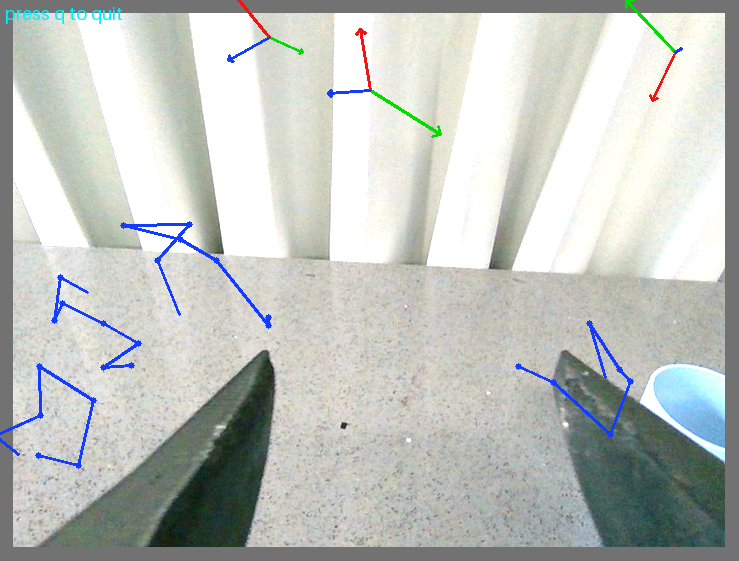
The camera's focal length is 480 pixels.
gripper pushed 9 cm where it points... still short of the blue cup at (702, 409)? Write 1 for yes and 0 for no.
1
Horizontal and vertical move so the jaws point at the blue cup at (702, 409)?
25 cm to the right; 20 cm down
